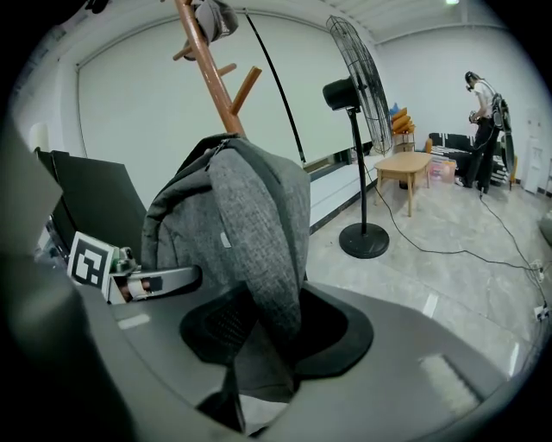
- Tell which is farther away: point (366, 131) or point (388, 227).
[A] point (366, 131) [B] point (388, 227)
- A
- Tell which is farther away: point (314, 104) or point (374, 190).
[A] point (374, 190) [B] point (314, 104)
- A
- Tell which is farther away: point (351, 260) or point (346, 179).
[A] point (351, 260) [B] point (346, 179)
- B
- Point (331, 162) — depth?
[A] 1.70 metres [B] 0.85 metres
- A
- Point (346, 179) and point (374, 190): distance?
[A] 0.38 metres [B] 0.61 metres
- B
